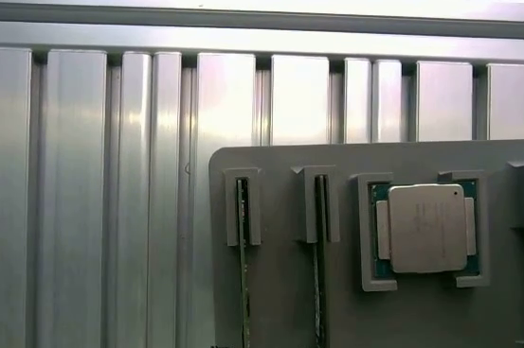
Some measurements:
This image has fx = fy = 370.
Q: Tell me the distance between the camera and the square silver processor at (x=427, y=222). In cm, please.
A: 18.0
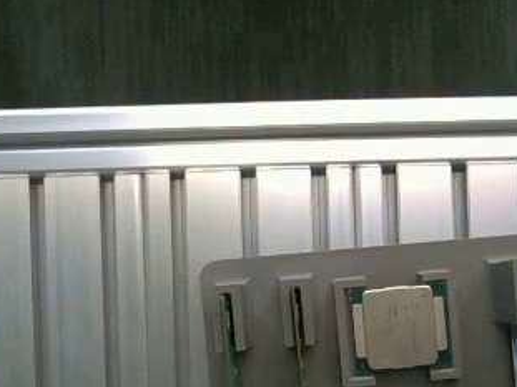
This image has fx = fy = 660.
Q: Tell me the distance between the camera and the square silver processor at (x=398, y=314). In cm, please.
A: 34.9
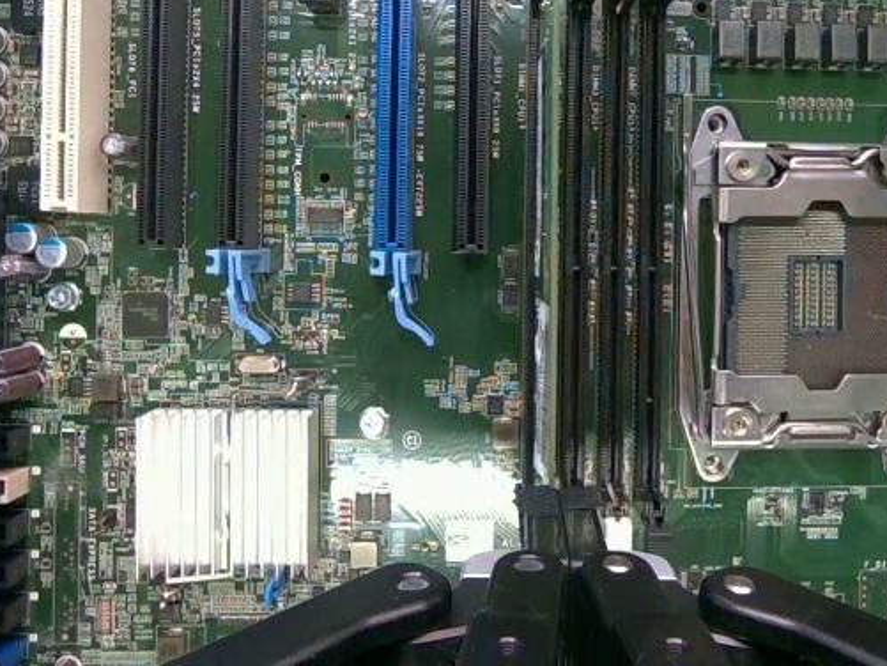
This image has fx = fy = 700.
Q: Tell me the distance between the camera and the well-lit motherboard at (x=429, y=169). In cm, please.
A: 19.2
